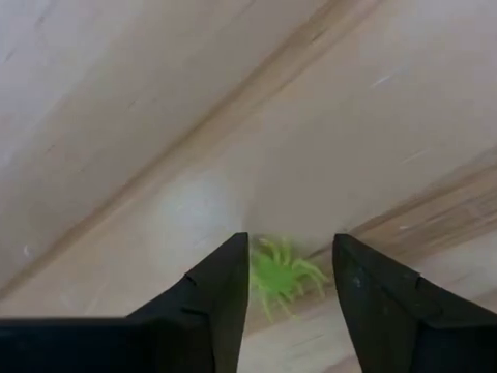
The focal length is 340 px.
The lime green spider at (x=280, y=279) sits 1.3 cm from the gripper's fingertips.
